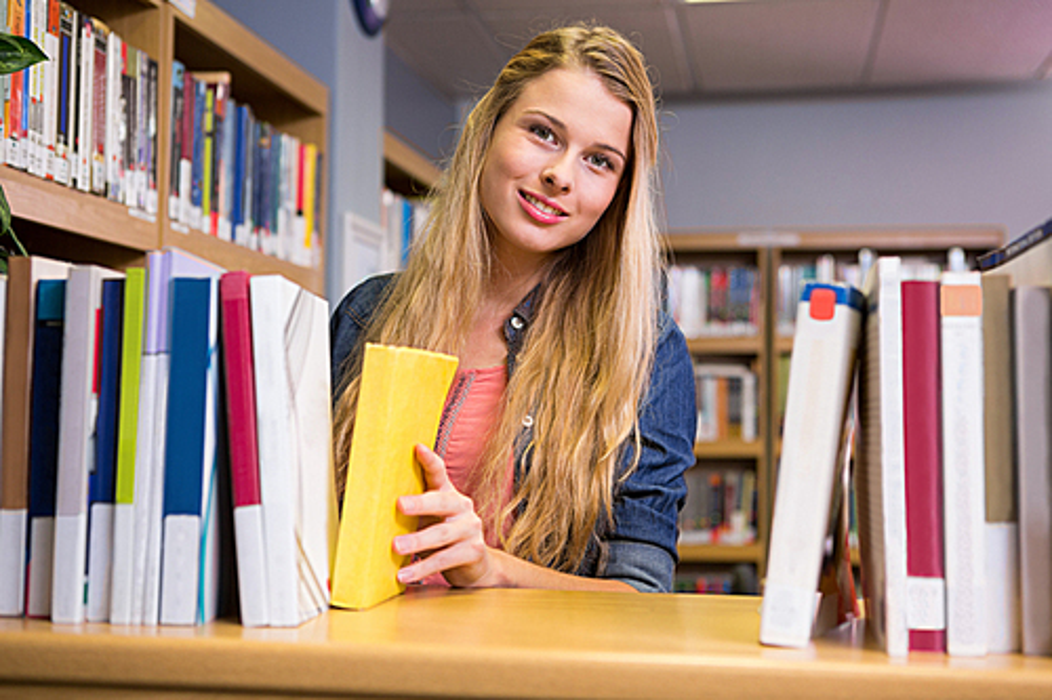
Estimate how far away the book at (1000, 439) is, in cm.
63.9
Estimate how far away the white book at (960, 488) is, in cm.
63.7
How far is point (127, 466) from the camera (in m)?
0.692
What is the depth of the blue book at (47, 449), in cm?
71.3
